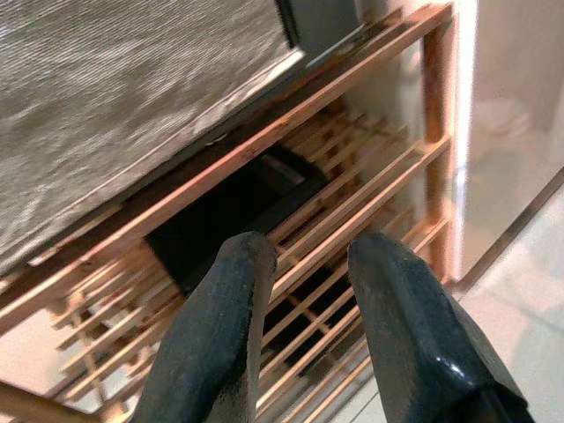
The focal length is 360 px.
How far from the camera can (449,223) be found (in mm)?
668

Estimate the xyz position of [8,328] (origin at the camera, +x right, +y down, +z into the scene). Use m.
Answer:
(-0.217, 0.092, 0.280)

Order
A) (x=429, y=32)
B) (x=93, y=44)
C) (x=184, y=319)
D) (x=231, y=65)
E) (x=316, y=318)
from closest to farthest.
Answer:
(x=184, y=319), (x=93, y=44), (x=231, y=65), (x=429, y=32), (x=316, y=318)

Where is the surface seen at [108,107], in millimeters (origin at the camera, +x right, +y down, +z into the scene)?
(-127, -75, 258)

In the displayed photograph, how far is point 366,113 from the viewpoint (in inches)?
25.36

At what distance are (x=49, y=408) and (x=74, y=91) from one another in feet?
0.936

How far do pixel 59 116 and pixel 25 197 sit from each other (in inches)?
2.50

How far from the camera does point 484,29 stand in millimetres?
424

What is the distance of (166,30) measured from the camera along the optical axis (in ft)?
0.850

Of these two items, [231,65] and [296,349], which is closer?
[231,65]

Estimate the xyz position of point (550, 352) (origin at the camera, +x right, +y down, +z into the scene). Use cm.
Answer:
(50.7, 27.1, 68.3)

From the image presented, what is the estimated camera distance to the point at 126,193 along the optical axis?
297 mm

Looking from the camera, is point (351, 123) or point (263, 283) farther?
point (351, 123)

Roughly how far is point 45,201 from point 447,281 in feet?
2.526

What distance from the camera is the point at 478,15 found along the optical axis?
1.335 feet

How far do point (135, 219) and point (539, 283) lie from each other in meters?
0.835

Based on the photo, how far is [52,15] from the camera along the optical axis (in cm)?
21.9

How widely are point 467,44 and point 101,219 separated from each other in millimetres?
452

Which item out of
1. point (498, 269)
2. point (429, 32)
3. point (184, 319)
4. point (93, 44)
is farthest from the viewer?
point (498, 269)

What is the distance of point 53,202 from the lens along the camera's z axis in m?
0.265

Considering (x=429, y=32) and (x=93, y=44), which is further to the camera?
(x=429, y=32)

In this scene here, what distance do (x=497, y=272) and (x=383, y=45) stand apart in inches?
25.03

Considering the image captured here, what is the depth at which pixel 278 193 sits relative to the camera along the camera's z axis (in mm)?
504
